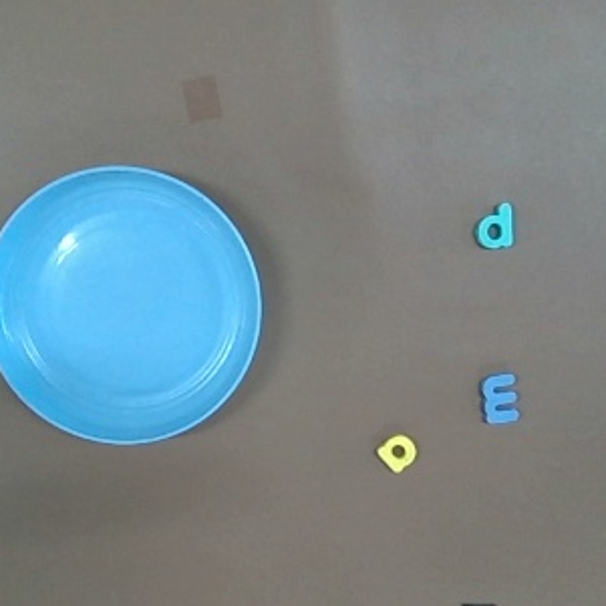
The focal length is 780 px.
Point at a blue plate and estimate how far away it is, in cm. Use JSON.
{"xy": [121, 296], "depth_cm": 57.2}
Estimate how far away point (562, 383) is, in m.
0.585
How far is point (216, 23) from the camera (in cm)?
54.9
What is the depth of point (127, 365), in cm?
57.8
